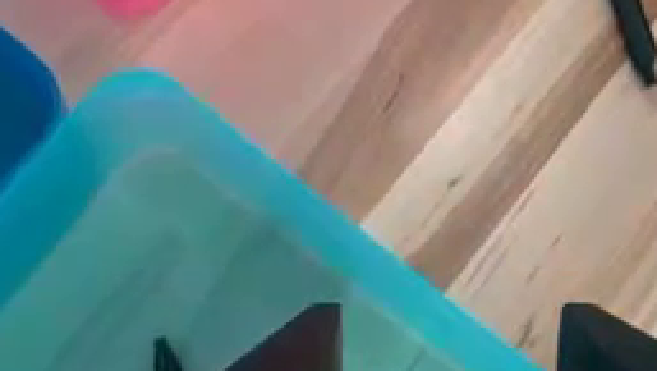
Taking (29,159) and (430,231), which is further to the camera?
(430,231)

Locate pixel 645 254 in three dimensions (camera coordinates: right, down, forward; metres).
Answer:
(0.137, 0.030, 0.348)

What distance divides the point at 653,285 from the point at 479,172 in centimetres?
9.0

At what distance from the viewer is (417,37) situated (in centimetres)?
35.2

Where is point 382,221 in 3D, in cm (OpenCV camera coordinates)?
(2.2, 1.5, 33.7)

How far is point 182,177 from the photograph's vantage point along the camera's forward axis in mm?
329

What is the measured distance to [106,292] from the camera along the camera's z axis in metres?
0.317

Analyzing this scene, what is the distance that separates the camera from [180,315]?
1.047 ft

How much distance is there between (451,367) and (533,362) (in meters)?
0.035

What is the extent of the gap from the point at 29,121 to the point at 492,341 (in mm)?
199

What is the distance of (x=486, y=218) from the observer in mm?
342

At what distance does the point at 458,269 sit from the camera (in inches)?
13.27

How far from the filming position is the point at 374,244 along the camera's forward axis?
0.327 meters

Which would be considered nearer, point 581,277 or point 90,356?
point 90,356

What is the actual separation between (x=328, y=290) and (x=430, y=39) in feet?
0.377

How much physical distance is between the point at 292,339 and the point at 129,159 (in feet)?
0.806

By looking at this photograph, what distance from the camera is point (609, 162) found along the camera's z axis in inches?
13.89

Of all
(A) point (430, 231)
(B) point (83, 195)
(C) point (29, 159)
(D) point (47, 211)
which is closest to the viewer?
(C) point (29, 159)

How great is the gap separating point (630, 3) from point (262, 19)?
161 mm

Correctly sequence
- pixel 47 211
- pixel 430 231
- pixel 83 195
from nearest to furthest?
pixel 47 211 → pixel 83 195 → pixel 430 231

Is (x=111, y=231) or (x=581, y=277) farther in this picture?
(x=581, y=277)

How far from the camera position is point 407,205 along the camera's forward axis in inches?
13.35

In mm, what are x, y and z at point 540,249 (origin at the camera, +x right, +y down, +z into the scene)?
(89, 27, 342)
